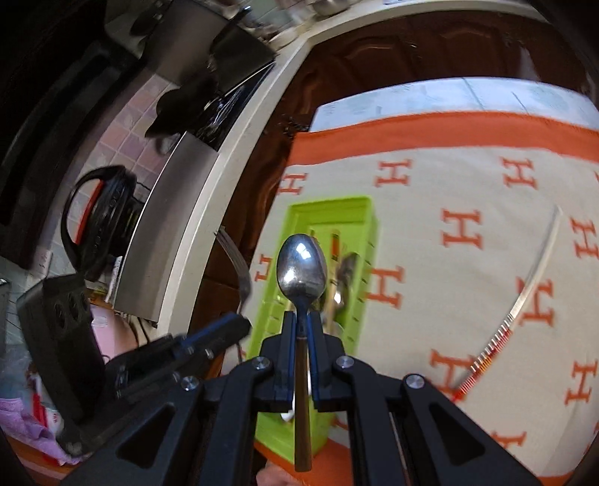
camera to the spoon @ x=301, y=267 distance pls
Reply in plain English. The estimated depth of the spoon @ x=301, y=267 from the camera is 13.5 cm.
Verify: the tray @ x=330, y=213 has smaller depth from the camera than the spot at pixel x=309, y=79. Yes
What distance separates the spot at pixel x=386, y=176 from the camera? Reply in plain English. The spot at pixel x=386, y=176 lies at roughly 27.9 cm from the camera.
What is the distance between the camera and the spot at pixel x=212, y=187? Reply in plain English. In this image, the depth of the spot at pixel x=212, y=187 is roughly 37.3 cm.
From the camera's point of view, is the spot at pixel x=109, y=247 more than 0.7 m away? No
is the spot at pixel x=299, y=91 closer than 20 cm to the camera No
